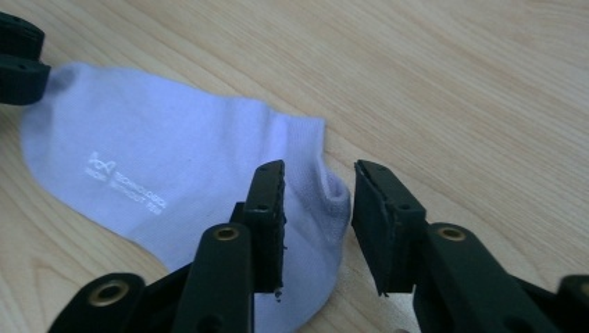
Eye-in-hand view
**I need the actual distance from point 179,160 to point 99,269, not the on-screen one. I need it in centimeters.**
Straight line: 5.7 cm.

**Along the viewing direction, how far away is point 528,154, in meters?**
Maybe 0.132 m.

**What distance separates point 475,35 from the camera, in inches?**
I'd say 6.4 in.

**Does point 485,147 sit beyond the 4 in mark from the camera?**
Yes

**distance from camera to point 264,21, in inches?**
7.1 in, roughly.

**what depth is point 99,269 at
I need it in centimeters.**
Roughly 12.7 cm.

